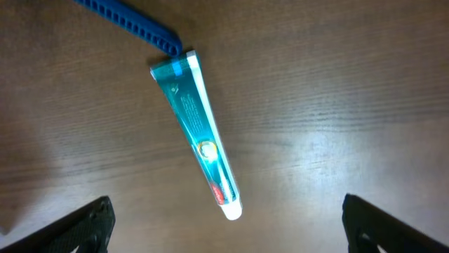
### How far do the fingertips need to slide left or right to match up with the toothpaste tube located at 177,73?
left: 3.2 centimeters

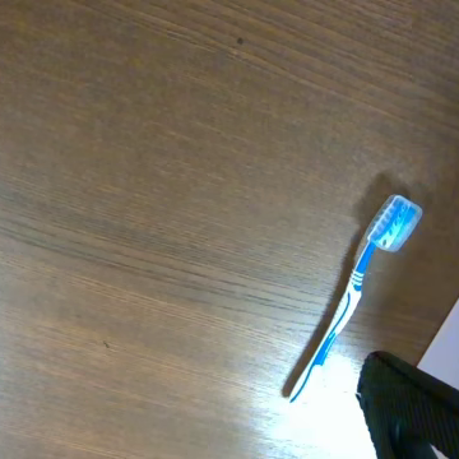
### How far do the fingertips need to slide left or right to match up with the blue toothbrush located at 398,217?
right: 15.5 centimeters

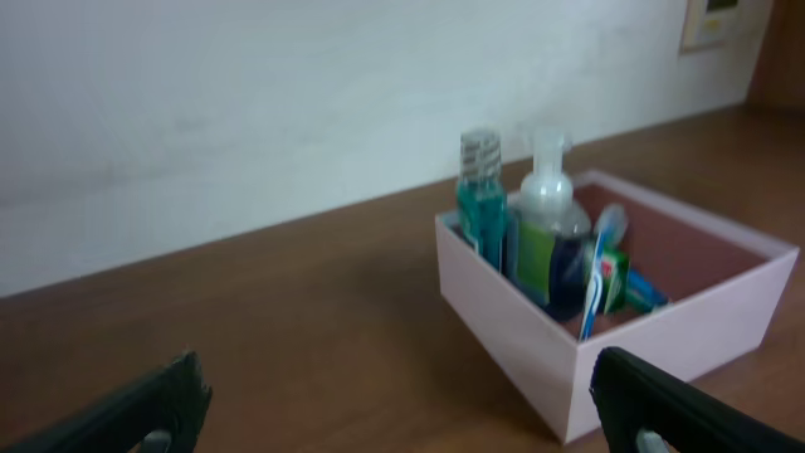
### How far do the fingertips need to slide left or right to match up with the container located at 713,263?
right: 26.1 centimeters

